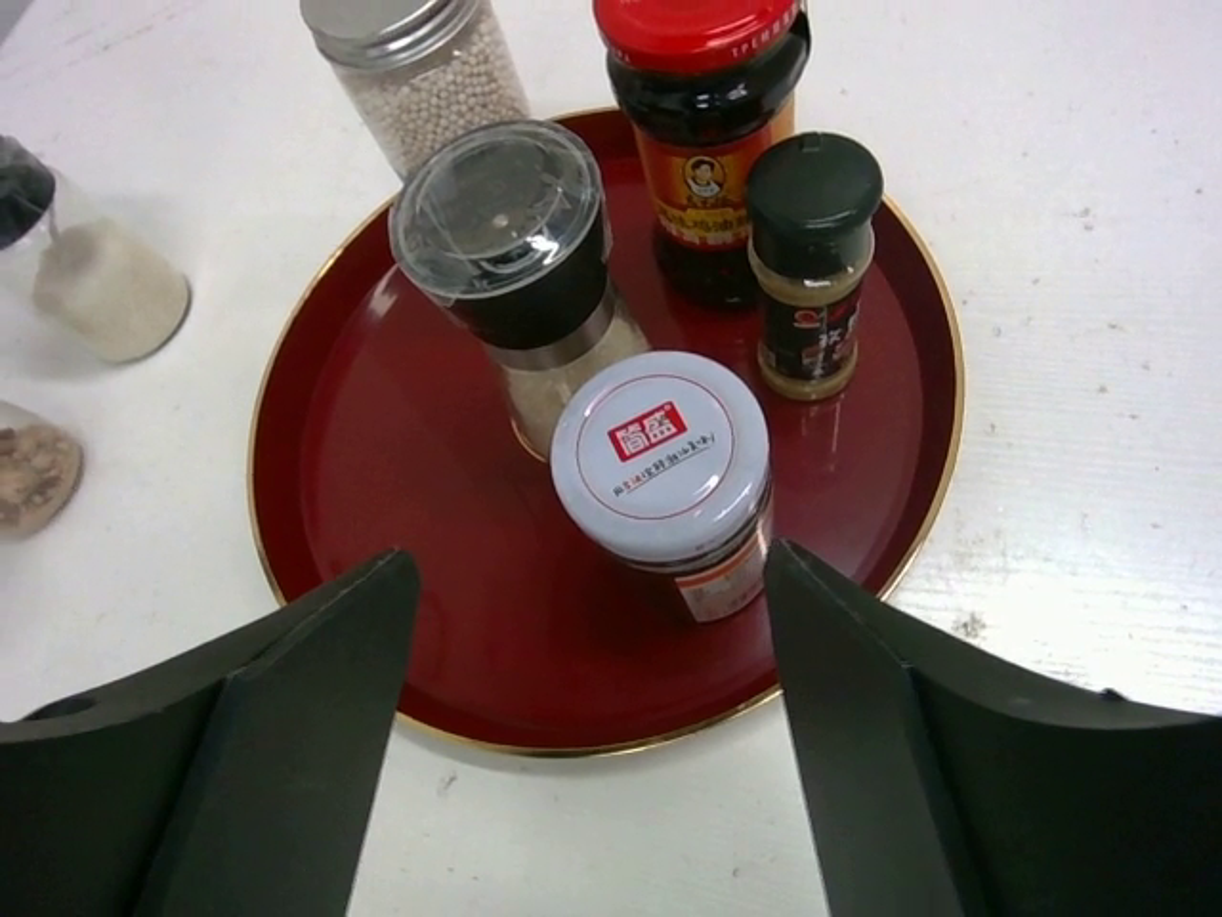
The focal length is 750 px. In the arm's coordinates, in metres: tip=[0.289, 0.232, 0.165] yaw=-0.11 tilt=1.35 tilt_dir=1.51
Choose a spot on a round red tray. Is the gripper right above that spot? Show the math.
Round red tray: pixel (548, 650)
Spot straight below the gripper: (693, 692)
Gap right in the picture: about -0.054 m
Gap up in the picture: about 0.018 m
Picture right, in the arm's axes = (cos(yaw), sin(yaw)) = (cos(-0.11), sin(-0.11)) = (0.994, -0.110)
Picture up, in the arm's axes = (-sin(yaw), cos(yaw)) = (0.110, 0.994)
Move = gap right * picture right + gap up * picture up = -0.054 * (0.994, -0.110) + 0.018 * (0.110, 0.994) = (-0.052, 0.024) m
New position = tip + move = (0.289, 0.232) + (-0.052, 0.024) = (0.237, 0.256) m
Length of the move = sqrt((-0.052)^2 + 0.024^2) = 0.057 m
Lined up (within 0.02 m)? 0.057 >= 0.02, so no
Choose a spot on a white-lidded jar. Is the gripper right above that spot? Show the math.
White-lidded jar: pixel (659, 444)
Spot straight below the gripper: (693, 692)
Gap right in the picture: about 0.008 m (measured in the arm's xy plane; from this camera angle, the point appears left of the landing spot)
Gap up in the picture: about 0.049 m
Picture right, in the arm's axes = (cos(yaw), sin(yaw)) = (cos(-0.11), sin(-0.11)) = (0.994, -0.110)
Picture up, in the arm's axes = (-sin(yaw), cos(yaw)) = (0.110, 0.994)
Move = gap right * picture right + gap up * picture up = 0.008 * (0.994, -0.110) + 0.049 * (0.110, 0.994) = (0.013, 0.048) m
New position = tip + move = (0.289, 0.232) + (0.013, 0.048) = (0.302, 0.280) m
Length of the move = sqrt(0.013^2 + 0.048^2) = 0.050 m
Lined up (within 0.02 m)? 0.050 >= 0.02, so no
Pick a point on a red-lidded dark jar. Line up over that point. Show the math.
Red-lidded dark jar: pixel (707, 71)
Spot straight below the gripper: (693, 692)
Gap right in the picture: about 0.033 m
Gap up in the picture: about 0.155 m
Picture right, in the arm's axes = (cos(yaw), sin(yaw)) = (cos(-0.11), sin(-0.11)) = (0.994, -0.110)
Picture up, in the arm's axes = (-sin(yaw), cos(yaw)) = (0.110, 0.994)
Move = gap right * picture right + gap up * picture up = 0.033 * (0.994, -0.110) + 0.155 * (0.110, 0.994) = (0.050, 0.150) m
New position = tip + move = (0.289, 0.232) + (0.050, 0.150) = (0.339, 0.382) m
Length of the move = sqrt(0.050^2 + 0.150^2) = 0.158 m
Lined up to begin with (within 0.02 m)? 0.158 >= 0.02, so no
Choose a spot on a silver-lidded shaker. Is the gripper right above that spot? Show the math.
Silver-lidded shaker: pixel (426, 71)
Spot straight below the gripper: (693, 692)
Gap right in the picture: about -0.055 m
Gap up in the picture: about 0.173 m
Picture right, in the arm's axes = (cos(yaw), sin(yaw)) = (cos(-0.11), sin(-0.11)) = (0.994, -0.110)
Picture up, in the arm's axes = (-sin(yaw), cos(yaw)) = (0.110, 0.994)
Move = gap right * picture right + gap up * picture up = -0.055 * (0.994, -0.110) + 0.173 * (0.110, 0.994) = (-0.036, 0.178) m
New position = tip + move = (0.289, 0.232) + (-0.036, 0.178) = (0.253, 0.410) m
Length of the move = sqrt((-0.036)^2 + 0.178^2) = 0.182 m
Lined up (within 0.02 m)? 0.182 >= 0.02, so no
